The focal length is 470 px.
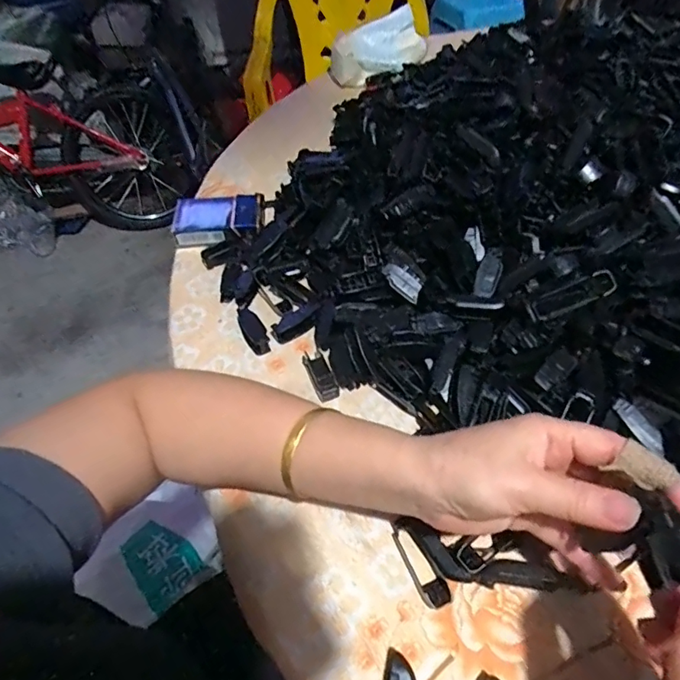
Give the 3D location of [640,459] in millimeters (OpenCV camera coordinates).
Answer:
(147, 58, 231)

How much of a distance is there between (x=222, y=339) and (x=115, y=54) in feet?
6.754

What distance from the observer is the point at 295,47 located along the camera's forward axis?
2.102 m

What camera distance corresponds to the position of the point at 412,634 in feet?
0.941

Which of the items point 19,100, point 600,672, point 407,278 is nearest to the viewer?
point 600,672

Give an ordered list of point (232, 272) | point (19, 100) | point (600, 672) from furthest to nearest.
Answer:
point (19, 100), point (232, 272), point (600, 672)

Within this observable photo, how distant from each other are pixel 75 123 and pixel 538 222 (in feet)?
5.632

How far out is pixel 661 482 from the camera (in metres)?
0.225

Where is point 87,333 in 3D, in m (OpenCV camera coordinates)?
(-0.761, -0.020, 1.420)

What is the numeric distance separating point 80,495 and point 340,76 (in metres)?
0.723

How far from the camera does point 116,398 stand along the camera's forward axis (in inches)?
12.18

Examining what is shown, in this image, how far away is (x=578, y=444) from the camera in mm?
245

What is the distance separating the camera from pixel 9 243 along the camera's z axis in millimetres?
1546

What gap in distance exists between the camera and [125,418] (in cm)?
30.7

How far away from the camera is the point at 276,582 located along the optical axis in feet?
0.988

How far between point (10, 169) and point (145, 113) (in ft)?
2.006

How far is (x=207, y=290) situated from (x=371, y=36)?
0.531 m

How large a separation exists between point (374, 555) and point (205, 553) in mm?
585

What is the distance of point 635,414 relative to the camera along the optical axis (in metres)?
0.328

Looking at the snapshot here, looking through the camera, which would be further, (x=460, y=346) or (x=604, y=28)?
(x=604, y=28)

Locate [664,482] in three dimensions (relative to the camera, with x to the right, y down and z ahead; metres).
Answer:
(0.154, 0.068, 0.224)

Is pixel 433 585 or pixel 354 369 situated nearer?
pixel 433 585

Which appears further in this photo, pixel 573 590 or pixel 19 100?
pixel 19 100
